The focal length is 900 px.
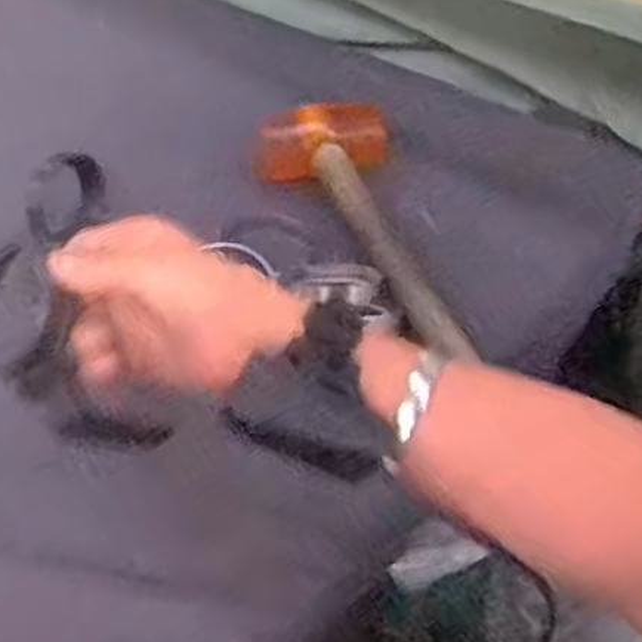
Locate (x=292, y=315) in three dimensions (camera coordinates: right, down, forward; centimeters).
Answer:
(-1.4, -0.5, 42.6)

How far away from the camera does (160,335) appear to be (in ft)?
1.407

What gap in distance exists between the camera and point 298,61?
0.821 m

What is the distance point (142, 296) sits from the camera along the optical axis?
424 millimetres

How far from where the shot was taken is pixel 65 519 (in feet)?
1.652

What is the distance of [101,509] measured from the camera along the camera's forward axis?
505mm

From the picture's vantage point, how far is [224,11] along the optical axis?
847 mm

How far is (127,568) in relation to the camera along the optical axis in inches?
19.60

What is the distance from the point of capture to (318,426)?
1.320ft

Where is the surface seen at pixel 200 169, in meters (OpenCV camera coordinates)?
(-0.099, -0.125, 0.713)

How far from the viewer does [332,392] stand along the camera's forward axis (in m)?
0.404
